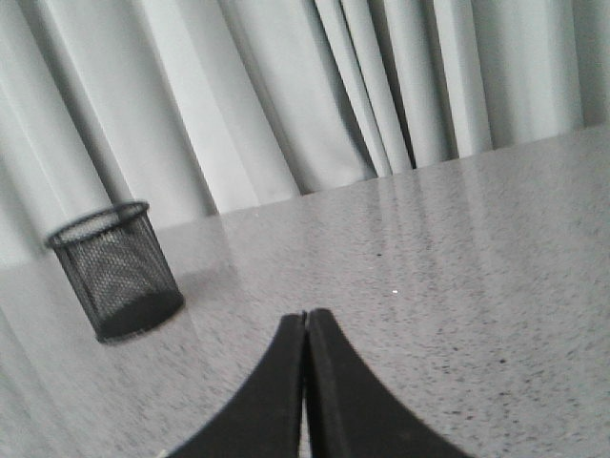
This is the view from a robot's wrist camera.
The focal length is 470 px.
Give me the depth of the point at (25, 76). 26.0 in
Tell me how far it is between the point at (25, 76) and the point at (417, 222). 22.8 in
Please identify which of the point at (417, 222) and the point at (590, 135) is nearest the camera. The point at (417, 222)
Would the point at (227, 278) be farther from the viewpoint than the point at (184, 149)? Nope
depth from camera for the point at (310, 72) 25.4 in
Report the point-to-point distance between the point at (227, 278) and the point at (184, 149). 12.4 in
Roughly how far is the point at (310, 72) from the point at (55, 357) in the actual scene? 18.0 in
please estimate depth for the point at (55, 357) 16.1 in
